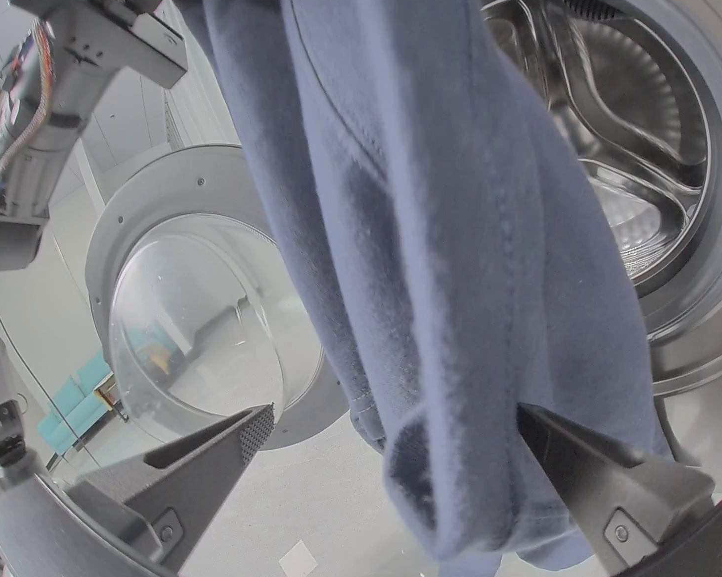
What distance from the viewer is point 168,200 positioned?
10.26 inches

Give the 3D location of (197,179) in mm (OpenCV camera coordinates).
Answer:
(-191, -123, 258)

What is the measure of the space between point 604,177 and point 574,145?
7.2 cm

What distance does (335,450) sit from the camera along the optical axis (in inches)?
24.83

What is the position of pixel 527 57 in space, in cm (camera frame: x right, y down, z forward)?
(24.5, -35.3, 25.2)

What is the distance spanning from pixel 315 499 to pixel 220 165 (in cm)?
68.8

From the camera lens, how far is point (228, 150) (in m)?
0.26

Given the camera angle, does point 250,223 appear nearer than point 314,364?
Yes

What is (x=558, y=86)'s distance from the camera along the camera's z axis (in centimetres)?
24.1

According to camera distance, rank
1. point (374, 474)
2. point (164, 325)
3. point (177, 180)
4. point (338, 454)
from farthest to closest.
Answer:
point (338, 454)
point (374, 474)
point (164, 325)
point (177, 180)

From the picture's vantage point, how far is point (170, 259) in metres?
0.28

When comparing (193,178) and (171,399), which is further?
(171,399)

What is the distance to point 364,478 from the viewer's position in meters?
0.51

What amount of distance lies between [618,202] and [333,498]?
81.6cm

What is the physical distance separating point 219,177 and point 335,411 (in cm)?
35.0

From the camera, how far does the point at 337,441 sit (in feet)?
2.15

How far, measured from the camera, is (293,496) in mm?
545

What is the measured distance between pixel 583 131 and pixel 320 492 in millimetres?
885

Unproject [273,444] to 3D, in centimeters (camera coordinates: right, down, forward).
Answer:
(-14.7, 25.5, 37.8)

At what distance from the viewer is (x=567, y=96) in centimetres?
24.1

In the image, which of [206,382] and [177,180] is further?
[206,382]

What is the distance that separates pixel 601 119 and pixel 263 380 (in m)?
0.61

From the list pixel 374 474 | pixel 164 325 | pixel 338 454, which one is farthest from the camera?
pixel 338 454
